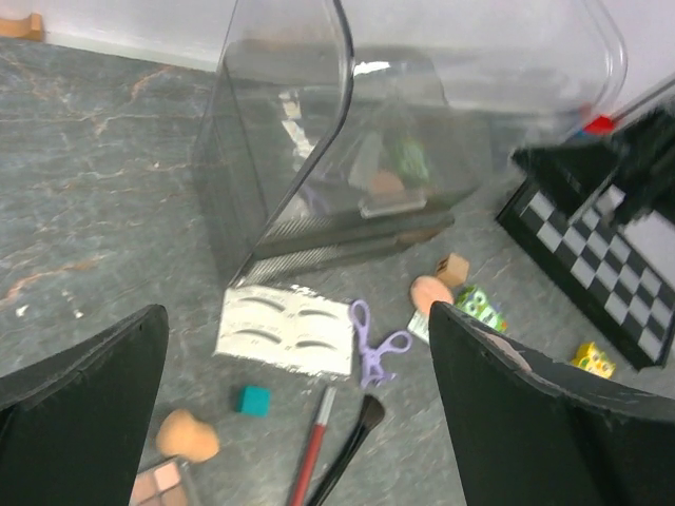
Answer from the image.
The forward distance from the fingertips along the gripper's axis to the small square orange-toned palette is 1.6 cm.
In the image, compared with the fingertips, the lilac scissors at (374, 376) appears lower.
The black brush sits 37.7 cm from the gripper's fingertips.
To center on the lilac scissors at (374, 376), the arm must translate right.
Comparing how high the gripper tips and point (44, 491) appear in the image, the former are higher.
